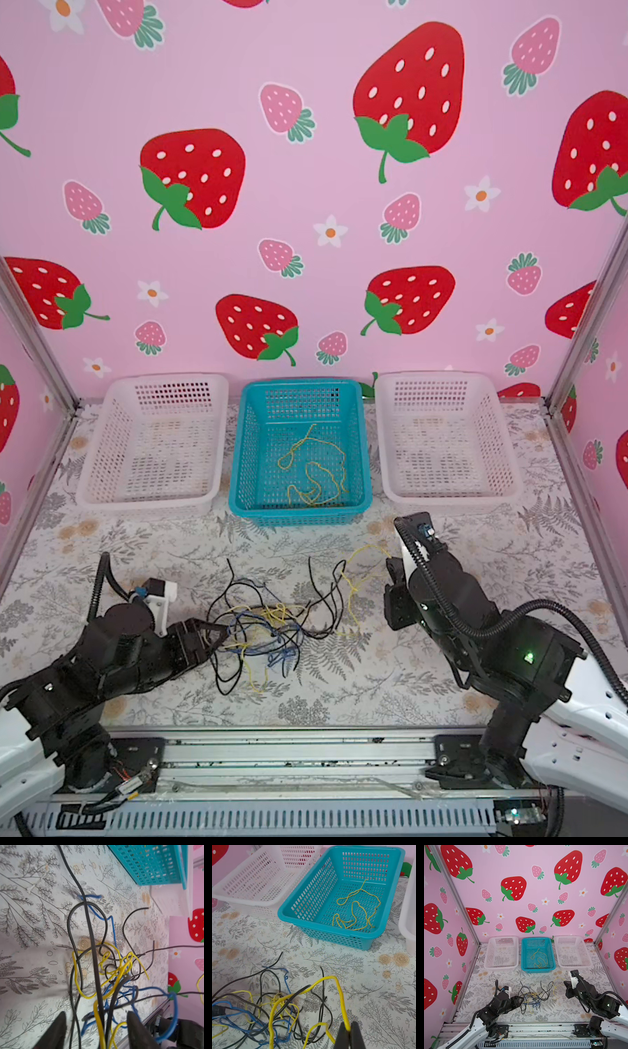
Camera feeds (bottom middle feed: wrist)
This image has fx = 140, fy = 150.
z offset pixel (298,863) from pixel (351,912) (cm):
21.6
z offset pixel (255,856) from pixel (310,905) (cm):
17.3
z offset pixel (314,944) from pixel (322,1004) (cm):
10.5
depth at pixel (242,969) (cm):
45.6
